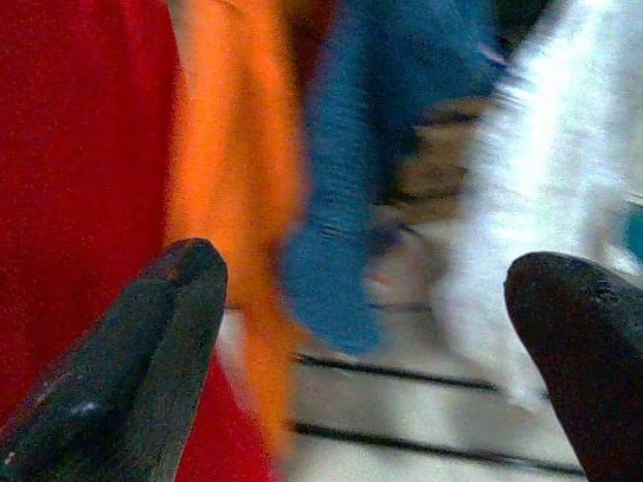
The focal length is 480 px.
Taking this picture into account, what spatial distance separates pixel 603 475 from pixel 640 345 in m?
0.022

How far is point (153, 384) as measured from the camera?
66 millimetres

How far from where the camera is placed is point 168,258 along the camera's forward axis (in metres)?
0.088

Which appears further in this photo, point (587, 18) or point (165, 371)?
point (587, 18)

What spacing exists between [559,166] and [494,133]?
0.209 ft

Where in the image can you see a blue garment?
(397, 122)

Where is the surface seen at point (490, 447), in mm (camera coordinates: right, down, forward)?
(281, 342, 795)

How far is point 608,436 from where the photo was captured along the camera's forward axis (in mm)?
71

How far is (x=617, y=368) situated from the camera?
6.8 centimetres

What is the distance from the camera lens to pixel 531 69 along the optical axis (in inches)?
12.30

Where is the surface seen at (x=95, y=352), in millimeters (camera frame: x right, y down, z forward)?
(-29, 14, 63)

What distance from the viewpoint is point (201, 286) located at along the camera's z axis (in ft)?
0.284

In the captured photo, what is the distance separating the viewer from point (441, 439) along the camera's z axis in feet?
2.646

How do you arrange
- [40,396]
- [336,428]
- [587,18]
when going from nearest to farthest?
[40,396] → [587,18] → [336,428]

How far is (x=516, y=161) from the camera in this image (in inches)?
13.15

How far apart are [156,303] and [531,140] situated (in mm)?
320

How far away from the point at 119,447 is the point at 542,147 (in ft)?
1.132

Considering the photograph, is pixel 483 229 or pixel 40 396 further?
pixel 483 229
